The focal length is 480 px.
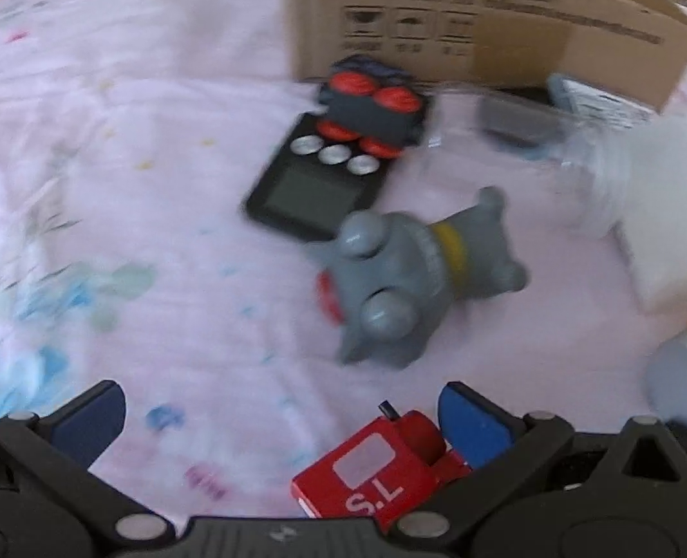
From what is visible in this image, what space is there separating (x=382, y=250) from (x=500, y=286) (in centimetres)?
4.5

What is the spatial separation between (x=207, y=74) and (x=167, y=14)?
8.3 centimetres

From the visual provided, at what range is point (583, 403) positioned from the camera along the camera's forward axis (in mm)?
175

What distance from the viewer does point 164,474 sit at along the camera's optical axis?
151 mm

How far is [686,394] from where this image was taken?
0.500ft

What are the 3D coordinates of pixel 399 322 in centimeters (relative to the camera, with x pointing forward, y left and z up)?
(15.4, -1.8, -1.4)

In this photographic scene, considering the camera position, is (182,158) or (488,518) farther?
(182,158)

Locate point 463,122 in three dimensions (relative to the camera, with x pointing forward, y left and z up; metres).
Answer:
(0.238, -0.065, 0.081)

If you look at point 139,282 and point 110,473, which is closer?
point 110,473

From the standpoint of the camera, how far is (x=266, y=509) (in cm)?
15.0

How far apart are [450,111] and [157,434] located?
0.209 meters

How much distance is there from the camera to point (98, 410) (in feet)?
0.369

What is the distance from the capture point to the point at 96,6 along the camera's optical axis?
0.284m

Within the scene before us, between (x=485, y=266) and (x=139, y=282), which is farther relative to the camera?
(x=139, y=282)

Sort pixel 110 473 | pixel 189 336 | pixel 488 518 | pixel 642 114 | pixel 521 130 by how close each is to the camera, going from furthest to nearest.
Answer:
pixel 642 114, pixel 521 130, pixel 189 336, pixel 110 473, pixel 488 518

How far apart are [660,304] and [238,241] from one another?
0.192 metres

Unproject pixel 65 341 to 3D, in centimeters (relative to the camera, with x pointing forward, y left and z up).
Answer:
(16.9, 11.1, -2.6)

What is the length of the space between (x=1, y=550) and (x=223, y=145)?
20.6cm

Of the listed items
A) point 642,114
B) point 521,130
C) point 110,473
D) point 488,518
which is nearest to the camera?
point 488,518

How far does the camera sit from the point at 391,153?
20.6 cm

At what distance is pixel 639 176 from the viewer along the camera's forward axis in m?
0.188

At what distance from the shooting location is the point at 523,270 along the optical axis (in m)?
0.161

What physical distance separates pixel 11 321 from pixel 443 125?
22.7cm
